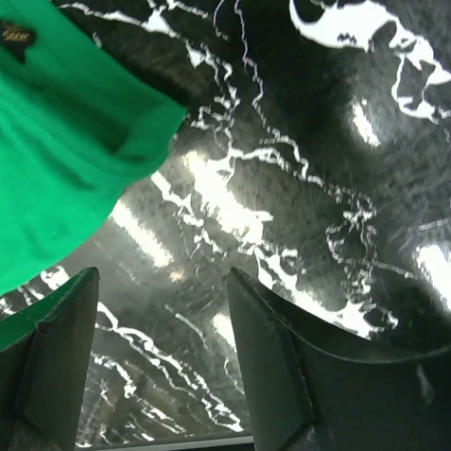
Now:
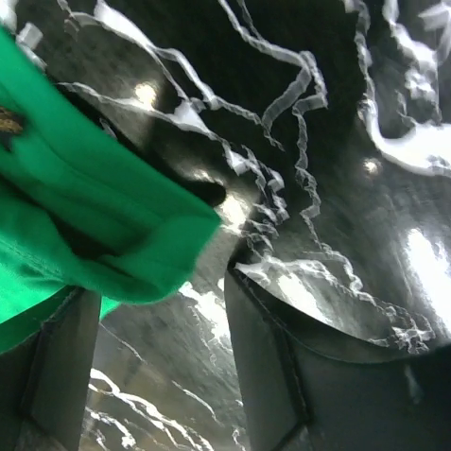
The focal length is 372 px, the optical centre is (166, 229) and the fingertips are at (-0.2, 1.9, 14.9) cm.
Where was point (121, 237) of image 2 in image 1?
[110, 137]
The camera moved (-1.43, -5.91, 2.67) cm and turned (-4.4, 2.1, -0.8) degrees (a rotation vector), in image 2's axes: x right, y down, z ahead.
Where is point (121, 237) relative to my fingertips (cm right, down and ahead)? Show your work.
In image 1: (110, 137)
Lens distortion: small
With the camera's turn undone = (110, 137) rotated by (4.4, -2.1, 0.8) degrees = (96, 104)
Shift in y = 104 − 237 = -133 px
Pixels from centre = 104 − 229 = -125 px
Depth = (focal length × move down − pixels from centre × move ahead) / shift = (372 × (-5.91) − (-125) × 2.67) / (-133) = (-2198.52 − (-333.75)) / (-133) = -1864.77 / (-133) = 14.0 cm
Right of the camera = (x − centre x) × depth / focal length = (121 − 166) × 14.0 / 372 = -1.7 cm
Down from the camera = (y − centre y) × depth / focal length = (237 − 229) × 14.0 / 372 = 0.3 cm
From the fingertips = (right, down, depth) − fingertips = (-1.7, 0.3, 14.0) − (-0.2, 1.9, 14.9) = (-1.5, -1.6, -0.9) cm
Between the fingers? maybe
